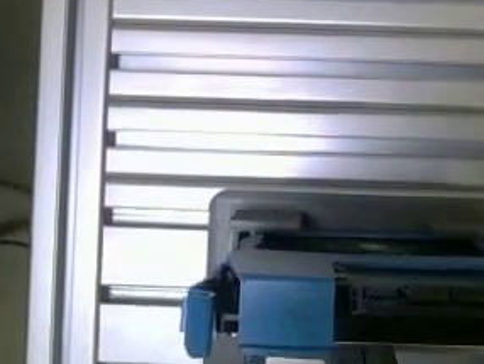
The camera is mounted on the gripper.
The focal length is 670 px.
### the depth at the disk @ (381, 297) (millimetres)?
186 millimetres.

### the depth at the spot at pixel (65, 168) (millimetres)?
360 millimetres.

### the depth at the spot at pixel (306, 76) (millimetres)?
337 millimetres.

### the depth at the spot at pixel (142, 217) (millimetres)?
354 millimetres.

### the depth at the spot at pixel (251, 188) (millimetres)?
343 millimetres.

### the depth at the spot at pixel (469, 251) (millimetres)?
265 millimetres.

